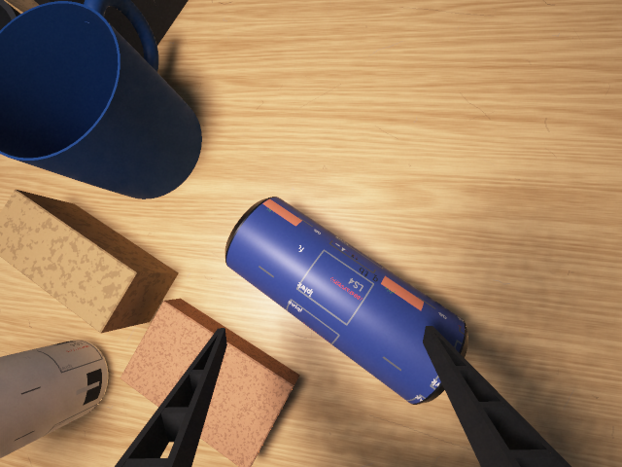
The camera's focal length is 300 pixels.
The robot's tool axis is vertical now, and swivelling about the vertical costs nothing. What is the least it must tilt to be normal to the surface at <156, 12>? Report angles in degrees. 90°
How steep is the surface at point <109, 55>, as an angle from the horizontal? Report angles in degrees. 90°
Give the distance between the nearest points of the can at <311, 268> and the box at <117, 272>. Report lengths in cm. 5.1 cm
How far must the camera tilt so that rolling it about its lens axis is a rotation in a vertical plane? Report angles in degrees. 79°
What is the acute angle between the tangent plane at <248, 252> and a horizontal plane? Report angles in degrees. 20°
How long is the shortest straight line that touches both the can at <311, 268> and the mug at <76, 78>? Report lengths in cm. 7.4 cm
